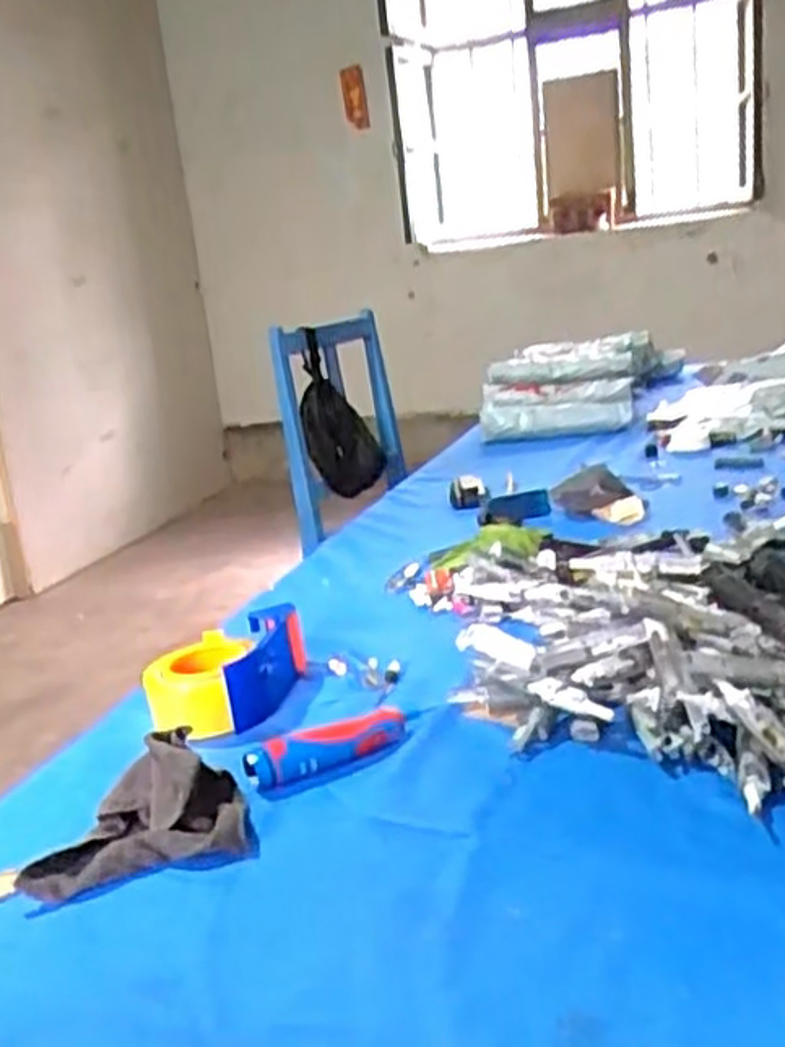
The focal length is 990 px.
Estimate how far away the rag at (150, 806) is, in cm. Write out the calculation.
Endpoints: (14, 881), (252, 821)
True span: about 16.5 cm
Span in pixels = sqrt((252 - 14)^2 + (881 - 821)^2) = 245 px
Depth = focal length * true span / span in pixels = 990 * 16.5 / 245 = 66.7 cm
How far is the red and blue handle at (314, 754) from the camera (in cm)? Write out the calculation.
Endpoints: (245, 775), (406, 721)
True span: about 12.7 cm
Span in pixels = sqrt((406 - 245)^2 + (775 - 721)^2) = 170 px
Depth = focal length * true span / span in pixels = 990 * 12.7 / 170 = 74.0 cm
